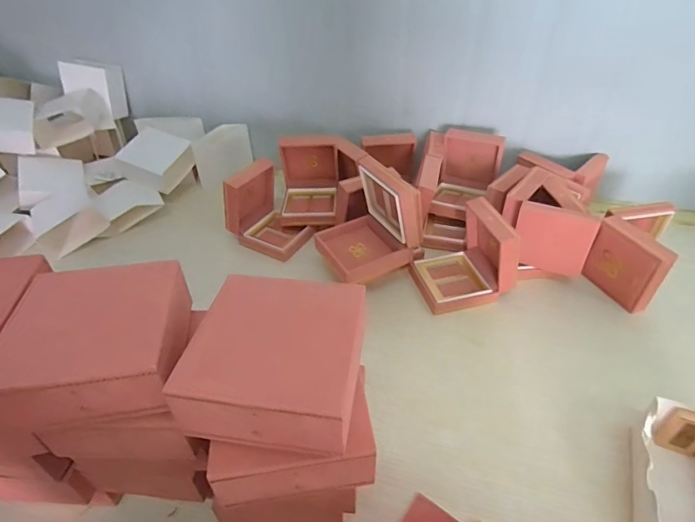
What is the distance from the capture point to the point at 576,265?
0.55 m

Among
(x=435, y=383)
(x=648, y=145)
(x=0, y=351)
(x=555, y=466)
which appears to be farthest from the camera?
(x=648, y=145)

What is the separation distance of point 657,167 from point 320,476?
2.324ft

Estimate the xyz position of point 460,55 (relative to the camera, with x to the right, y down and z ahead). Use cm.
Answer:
(17.3, -31.4, 64.4)

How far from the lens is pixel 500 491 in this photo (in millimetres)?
382

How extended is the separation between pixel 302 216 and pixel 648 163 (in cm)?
54.6

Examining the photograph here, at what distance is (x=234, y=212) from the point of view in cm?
61.0

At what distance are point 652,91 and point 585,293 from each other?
31.8cm

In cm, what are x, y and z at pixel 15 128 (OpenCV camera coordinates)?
(-59.6, -23.7, 75.4)

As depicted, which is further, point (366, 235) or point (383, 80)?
point (383, 80)

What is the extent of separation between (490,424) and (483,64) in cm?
51.6

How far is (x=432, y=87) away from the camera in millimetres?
683

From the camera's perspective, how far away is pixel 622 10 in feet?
1.86

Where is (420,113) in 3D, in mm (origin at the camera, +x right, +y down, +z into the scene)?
(124, -249, 710)

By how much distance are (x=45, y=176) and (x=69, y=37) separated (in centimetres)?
56.8

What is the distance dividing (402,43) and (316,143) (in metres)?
0.21

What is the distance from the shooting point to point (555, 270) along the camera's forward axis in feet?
1.84

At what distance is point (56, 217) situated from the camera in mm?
671

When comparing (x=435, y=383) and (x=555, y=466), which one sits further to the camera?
(x=435, y=383)

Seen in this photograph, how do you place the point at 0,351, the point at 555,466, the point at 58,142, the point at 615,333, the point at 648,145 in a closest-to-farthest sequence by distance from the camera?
the point at 0,351, the point at 555,466, the point at 615,333, the point at 648,145, the point at 58,142

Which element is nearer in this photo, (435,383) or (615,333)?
(435,383)

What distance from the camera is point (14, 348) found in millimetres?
231

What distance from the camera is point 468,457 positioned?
404 millimetres
